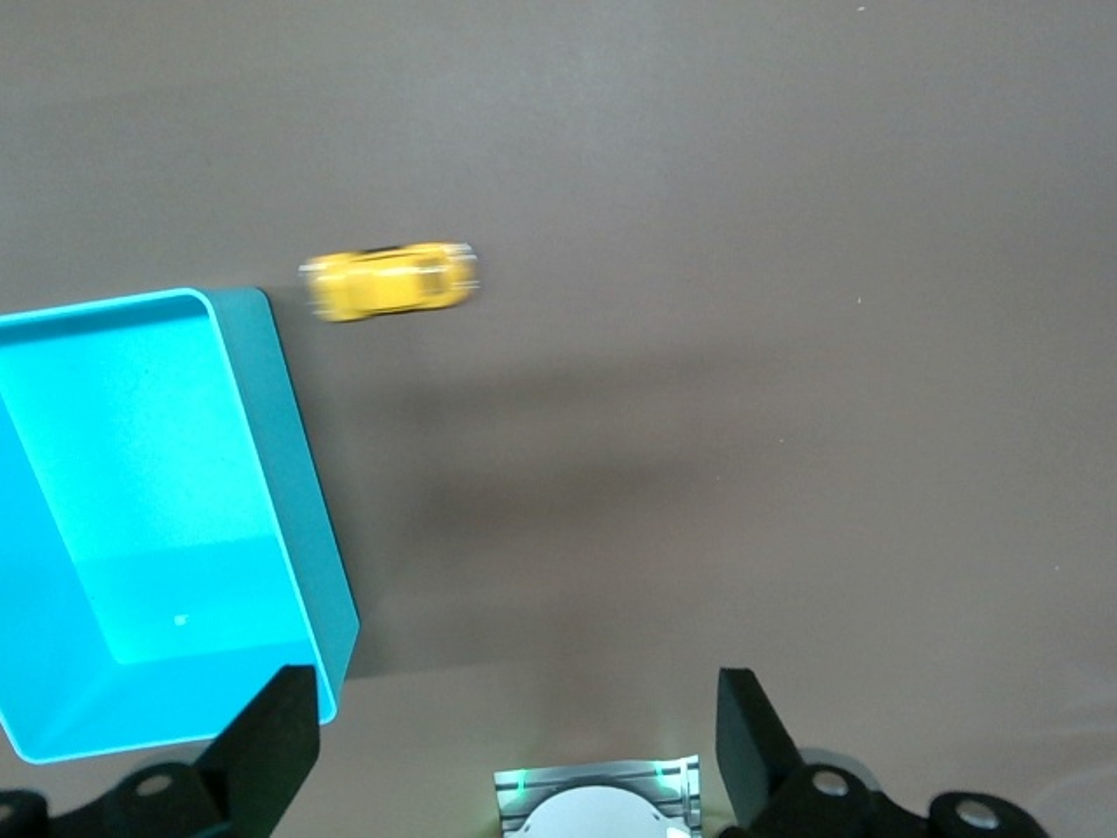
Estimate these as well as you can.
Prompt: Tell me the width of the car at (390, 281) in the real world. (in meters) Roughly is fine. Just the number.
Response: 0.04

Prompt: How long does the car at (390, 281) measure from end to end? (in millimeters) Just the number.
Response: 124

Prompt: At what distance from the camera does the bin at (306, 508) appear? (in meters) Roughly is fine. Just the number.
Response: 0.50

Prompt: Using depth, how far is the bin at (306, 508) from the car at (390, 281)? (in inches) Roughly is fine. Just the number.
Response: 7

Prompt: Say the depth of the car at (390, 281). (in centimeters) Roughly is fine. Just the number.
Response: 50

